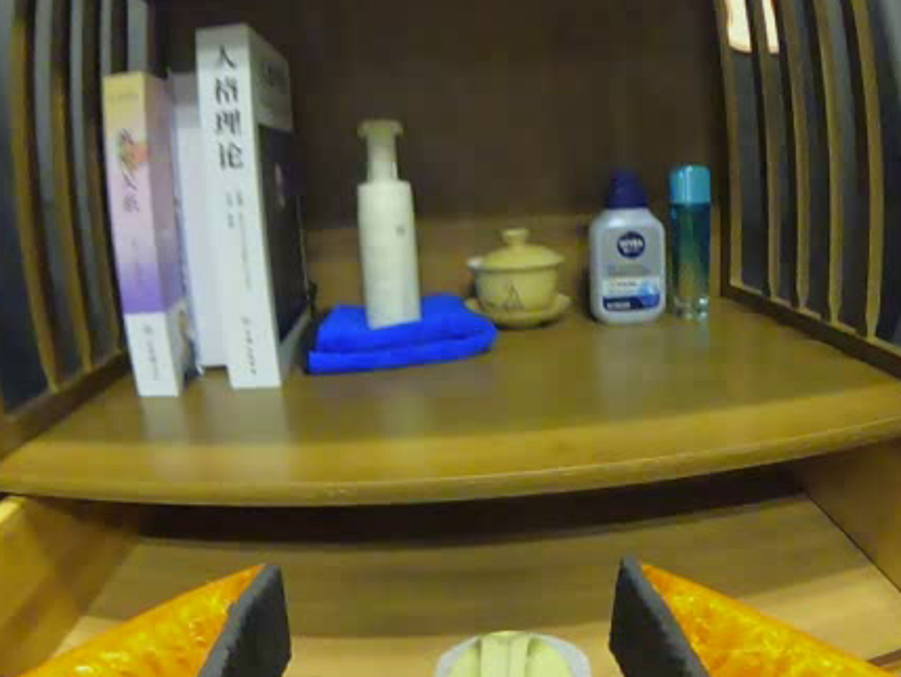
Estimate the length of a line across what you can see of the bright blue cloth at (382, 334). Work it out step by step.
True size ~ 12.8 cm
Opposite edges: (313, 343), (490, 322)
Size in pixels = sqrt((490 - 313)**2 + (343 - 322)**2) = 178 px
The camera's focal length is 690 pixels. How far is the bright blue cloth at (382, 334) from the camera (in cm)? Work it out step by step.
Depth = focal length * true size / size in pixels = 690 * 12.8 / 178 = 49.6 cm
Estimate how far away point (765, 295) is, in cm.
56.3
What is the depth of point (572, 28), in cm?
60.3
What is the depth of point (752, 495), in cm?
44.9
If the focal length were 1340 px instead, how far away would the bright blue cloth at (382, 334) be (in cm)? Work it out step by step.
Depth = focal length * true size / size in pixels = 1340 * 12.8 / 178 = 96.4 cm
